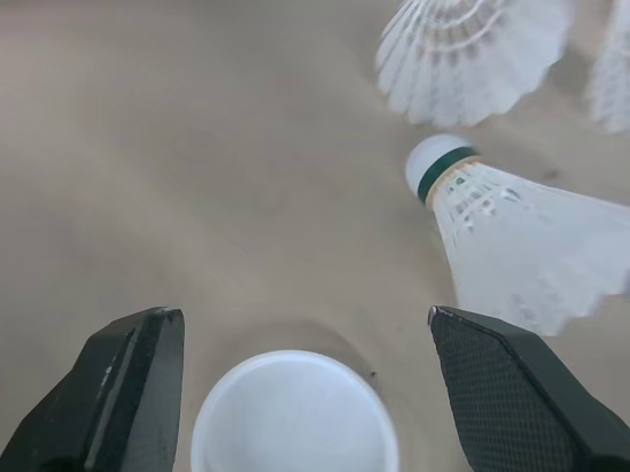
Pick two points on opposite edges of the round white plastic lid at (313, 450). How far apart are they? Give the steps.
True size ≈ 7.1 cm
Endpoints: (192, 450), (397, 450)
Size in the image = 397 − 192 = 205 px
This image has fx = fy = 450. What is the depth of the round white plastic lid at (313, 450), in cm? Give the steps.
Distance from the camera = focal length × true size ÷ size in the image = 450 × 7.1 ÷ 205 = 15.6 cm
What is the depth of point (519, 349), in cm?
7.3
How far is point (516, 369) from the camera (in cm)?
7.0
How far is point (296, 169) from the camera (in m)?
0.199
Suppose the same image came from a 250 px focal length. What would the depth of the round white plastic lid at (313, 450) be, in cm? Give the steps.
Distance from the camera = focal length × true size ÷ size in the image = 250 × 7.1 ÷ 205 = 8.7 cm
